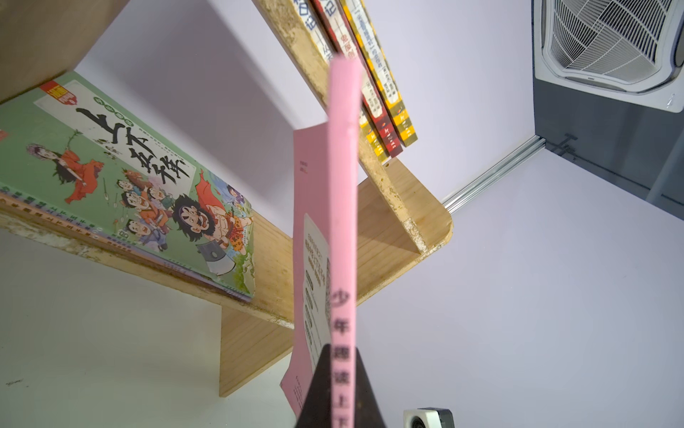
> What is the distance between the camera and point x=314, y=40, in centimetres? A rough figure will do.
From the lens, point x=314, y=40 is about 16 cm away.
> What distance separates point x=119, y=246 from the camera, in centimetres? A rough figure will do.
The distance from the camera to point x=119, y=246 is 20 cm.
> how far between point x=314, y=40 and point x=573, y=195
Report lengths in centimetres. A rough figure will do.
The 3D distance between point x=314, y=40 and point x=573, y=195 comes to 82 cm.
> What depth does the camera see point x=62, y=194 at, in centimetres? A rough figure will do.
From the look of it, point x=62, y=194 is 18 cm from the camera.
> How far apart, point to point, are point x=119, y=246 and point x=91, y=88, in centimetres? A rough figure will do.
The straight-line distance between point x=119, y=246 and point x=91, y=88 is 18 cm.
